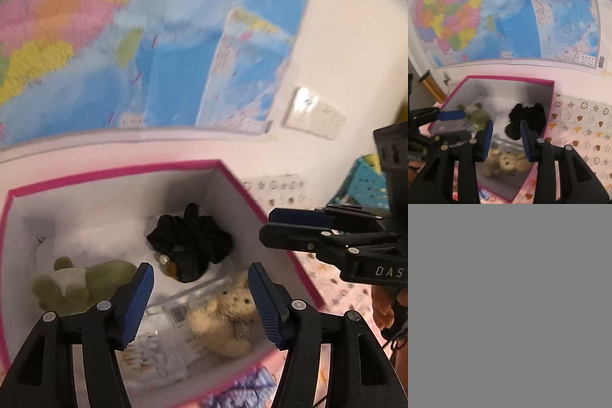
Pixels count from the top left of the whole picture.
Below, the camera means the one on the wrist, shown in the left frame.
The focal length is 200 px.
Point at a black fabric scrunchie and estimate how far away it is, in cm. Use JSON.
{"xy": [190, 243], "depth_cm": 25.5}
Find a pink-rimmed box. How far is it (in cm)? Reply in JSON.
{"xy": [109, 177], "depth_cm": 21.9}
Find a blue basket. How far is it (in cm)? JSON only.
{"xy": [365, 185], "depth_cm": 60.9}
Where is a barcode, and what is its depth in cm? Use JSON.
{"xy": [174, 314], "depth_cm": 21.3}
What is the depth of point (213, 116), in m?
0.259
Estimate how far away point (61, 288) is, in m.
0.150
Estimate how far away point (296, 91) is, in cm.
27.4
